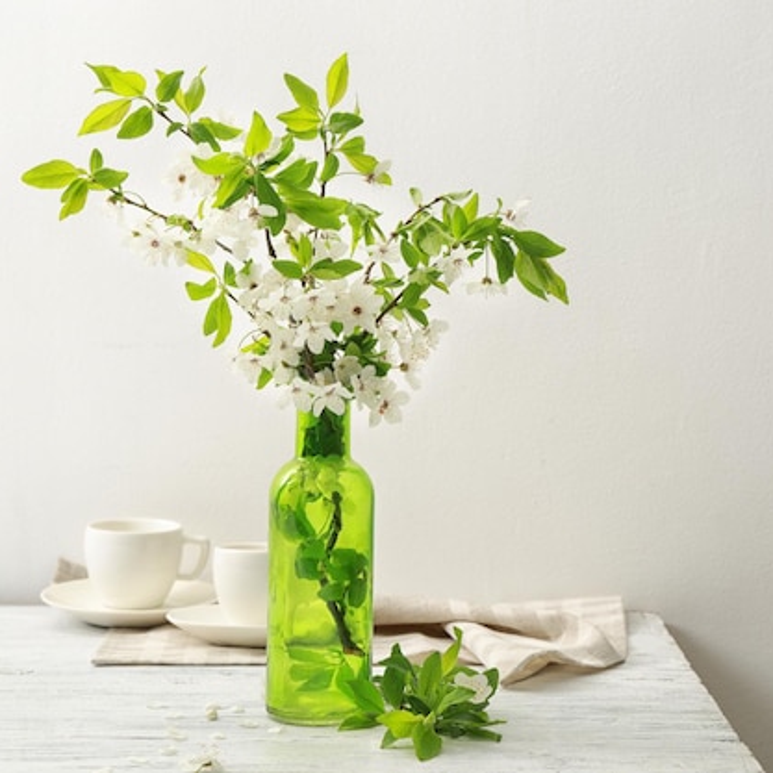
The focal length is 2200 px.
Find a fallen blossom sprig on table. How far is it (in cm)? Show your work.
Position in the image: (425, 701)
Edges: (354, 703), (492, 697)
Size in pixels = √((492 - 354)² + (703 - 697)²) = 138 px
Actual size ≈ 10.1 cm
Distance = focal length × actual size / size in pixels = 2200 × 10.1 / 138 = 161.0 cm
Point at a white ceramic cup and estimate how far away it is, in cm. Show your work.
Position in the image: (139, 560)
Edges: (88, 566), (208, 553)
Size in pixels = √((208 - 88)² + (566 - 553)²) = 121 px
Actual size ≈ 10.3 cm
Distance = focal length × actual size / size in pixels = 2200 × 10.3 / 121 = 187.3 cm
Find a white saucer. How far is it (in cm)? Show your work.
Position in the image: (123, 618)
Edges: (41, 599), (214, 595)
Size in pixels = √((214 - 41)² + (599 - 595)²) = 173 px
Actual size ≈ 15.0 cm
Distance = focal length × actual size / size in pixels = 2200 × 15.0 / 173 = 190.8 cm
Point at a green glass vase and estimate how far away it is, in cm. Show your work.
Position in the image: (319, 577)
Edges: (312, 722), (327, 414)
Size in pixels = √((327 - 312)² + (722 - 414)²) = 308 px
Actual size ≈ 22.9 cm
Distance = focal length × actual size / size in pixels = 2200 × 22.9 / 308 = 163.6 cm
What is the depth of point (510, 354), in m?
2.011
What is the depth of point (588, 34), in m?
2.000
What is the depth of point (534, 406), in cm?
201.4
